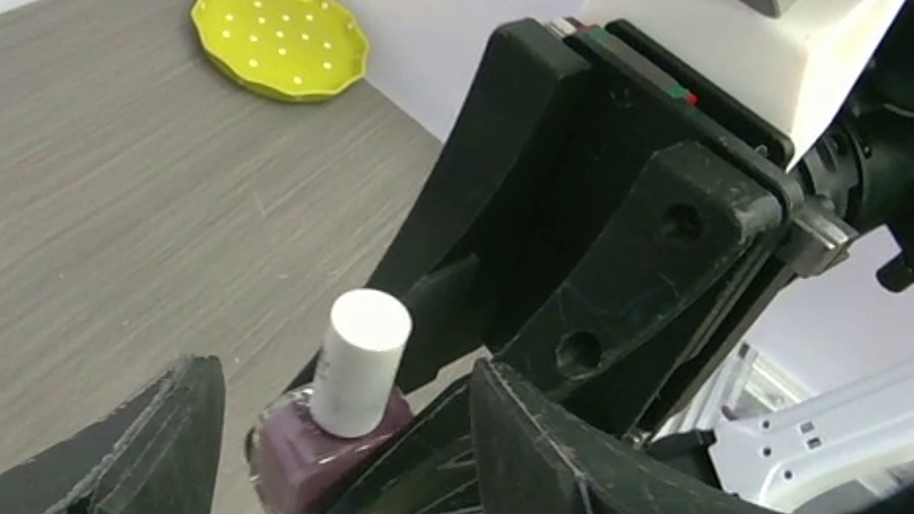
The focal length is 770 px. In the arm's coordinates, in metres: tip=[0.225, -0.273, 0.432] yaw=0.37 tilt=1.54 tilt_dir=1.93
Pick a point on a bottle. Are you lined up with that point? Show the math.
Bottle: at (310, 442)
Going straight down, the gripper lands at: (342, 379)
Gap right in the image ≈ 0.001 m
Gap up in the image ≈ -0.001 m
Image right, in the arm's axes = (cos(yaw), sin(yaw)) = (cos(0.37), sin(0.37)) = (0.932, 0.362)
Image up, in the arm's axes = (-sin(yaw), cos(yaw)) = (-0.362, 0.932)
Move = gap right × image right + gap up × image up = 0.001 × (0.932, 0.362) + (-0.001) × (-0.362, 0.932) = (0.001, -0.001) m
Goal = tip + move = (0.225, -0.273) + (0.001, -0.001) = (0.226, -0.274) m
Length of the move = √(0.001² + (-0.001)²) = 0.001 m
Lined up (within 0.02 m)? 0.001 < 0.02, so yes
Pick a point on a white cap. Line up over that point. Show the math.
White cap: at (371, 324)
Going straight down, the gripper lands at: (342, 379)
Gap right in the image ≈ 0.003 m
Gap up in the image ≈ 0.008 m
Image right, in the arm's axes = (cos(yaw), sin(yaw)) = (cos(0.37), sin(0.37)) = (0.932, 0.362)
Image up, in the arm's axes = (-sin(yaw), cos(yaw)) = (-0.362, 0.932)
Move = gap right × image right + gap up × image up = 0.003 × (0.932, 0.362) + 0.008 × (-0.362, 0.932) = (0.000, 0.009) m
Goal = tip + move = (0.225, -0.273) + (0.000, 0.009) = (0.225, -0.264) m
Length of the move = √(0.000² + 0.009²) = 0.009 m
Lined up to begin with (within 0.02 m)? 0.009 < 0.02, so yes
